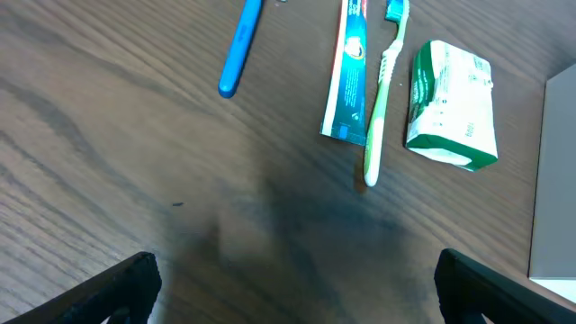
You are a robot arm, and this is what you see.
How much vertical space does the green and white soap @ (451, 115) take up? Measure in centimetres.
3.2 centimeters
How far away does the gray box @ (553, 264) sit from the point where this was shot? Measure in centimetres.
17.6 centimeters
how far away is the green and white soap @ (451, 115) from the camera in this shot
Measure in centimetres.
18.8 centimeters
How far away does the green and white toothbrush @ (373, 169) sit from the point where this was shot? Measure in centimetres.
18.9 centimeters
